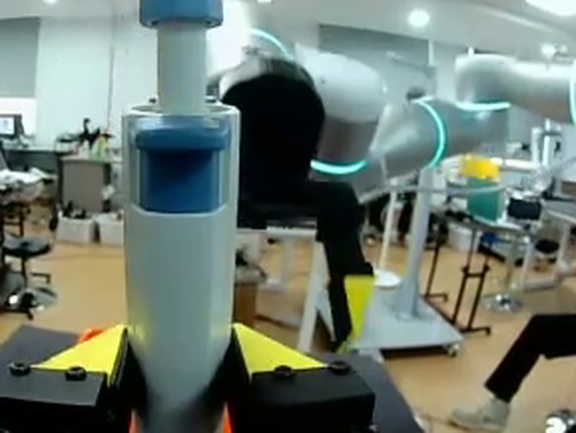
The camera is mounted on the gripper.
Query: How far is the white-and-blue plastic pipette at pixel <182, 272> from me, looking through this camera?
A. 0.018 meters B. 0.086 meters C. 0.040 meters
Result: B.
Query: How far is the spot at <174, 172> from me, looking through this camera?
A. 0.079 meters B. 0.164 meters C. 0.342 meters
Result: A.
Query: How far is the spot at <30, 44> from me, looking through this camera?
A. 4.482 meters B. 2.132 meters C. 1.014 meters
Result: A.
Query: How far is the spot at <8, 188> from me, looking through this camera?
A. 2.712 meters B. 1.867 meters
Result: B.
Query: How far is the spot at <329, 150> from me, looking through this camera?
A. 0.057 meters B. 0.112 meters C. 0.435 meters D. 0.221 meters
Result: C.
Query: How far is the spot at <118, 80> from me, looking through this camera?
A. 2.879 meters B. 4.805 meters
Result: B.
